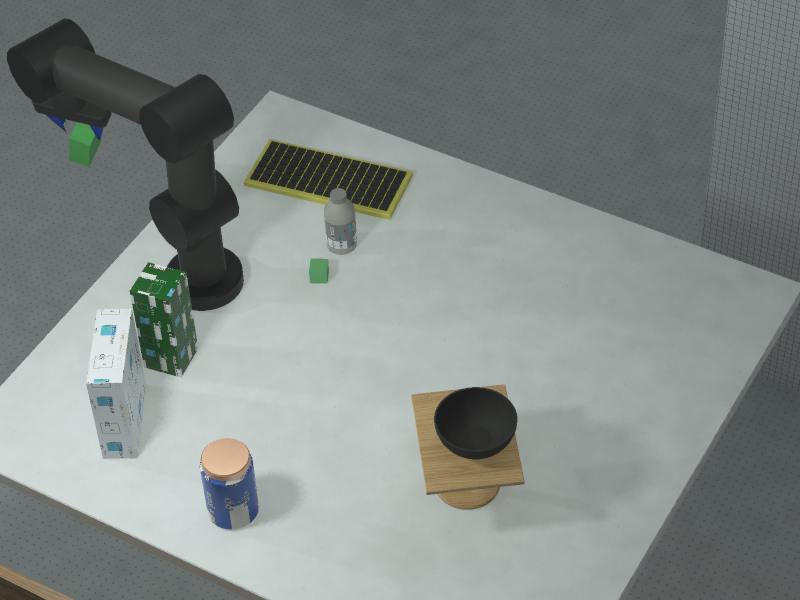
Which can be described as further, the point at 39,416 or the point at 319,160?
the point at 319,160

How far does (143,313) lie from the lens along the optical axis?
3.456 m

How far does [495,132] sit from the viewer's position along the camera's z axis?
5.143 metres

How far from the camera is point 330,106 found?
5.231 meters

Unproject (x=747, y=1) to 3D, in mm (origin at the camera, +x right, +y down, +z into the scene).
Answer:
(667, -573, 3850)

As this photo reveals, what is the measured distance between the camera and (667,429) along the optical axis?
11.279 feet

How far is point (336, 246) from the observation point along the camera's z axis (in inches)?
146.96

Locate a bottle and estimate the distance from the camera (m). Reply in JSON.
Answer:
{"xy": [340, 223], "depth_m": 3.687}

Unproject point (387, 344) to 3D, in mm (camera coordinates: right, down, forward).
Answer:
(-22, 80, 3591)

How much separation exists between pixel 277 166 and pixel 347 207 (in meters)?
0.269

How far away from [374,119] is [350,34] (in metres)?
0.352

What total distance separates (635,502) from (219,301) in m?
0.853

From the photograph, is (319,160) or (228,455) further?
(319,160)

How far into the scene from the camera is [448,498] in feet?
10.963

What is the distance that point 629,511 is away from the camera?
3322 mm

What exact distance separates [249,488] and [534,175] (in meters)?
1.959

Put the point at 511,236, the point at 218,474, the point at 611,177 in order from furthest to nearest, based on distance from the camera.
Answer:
the point at 611,177, the point at 511,236, the point at 218,474

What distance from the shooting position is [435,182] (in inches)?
152.47
